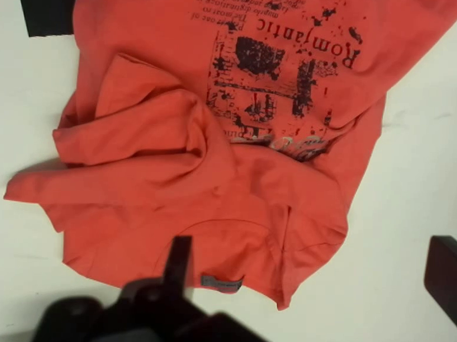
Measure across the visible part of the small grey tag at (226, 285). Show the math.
Real size ~ 4.9 cm
Opposite edges: (201, 282), (240, 287)
Size in the image = sqrt((240 - 201)**2 + (287 - 282)**2) = 39 px
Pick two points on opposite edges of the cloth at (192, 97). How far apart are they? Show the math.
Real size ~ 31.5 cm
Opposite edges: (80, 57), (368, 161)
Size in the image = sqrt((368 - 80)**2 + (161 - 57)**2) = 306 px
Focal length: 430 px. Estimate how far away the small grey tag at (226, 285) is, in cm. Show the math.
Distance = focal length * real size / size in the image = 430 * 4.9 / 39 = 54.0 cm
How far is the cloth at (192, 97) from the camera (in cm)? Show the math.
Distance = focal length * real size / size in the image = 430 * 31.5 / 306 = 44.3 cm
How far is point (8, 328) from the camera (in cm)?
55.6
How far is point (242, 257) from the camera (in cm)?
50.3
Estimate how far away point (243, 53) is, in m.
0.433
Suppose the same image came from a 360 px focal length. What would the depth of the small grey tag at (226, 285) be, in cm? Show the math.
Distance = focal length * real size / size in the image = 360 * 4.9 / 39 = 45.2 cm
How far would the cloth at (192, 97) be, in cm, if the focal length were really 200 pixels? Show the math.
Distance = focal length * real size / size in the image = 200 * 31.5 / 306 = 20.6 cm
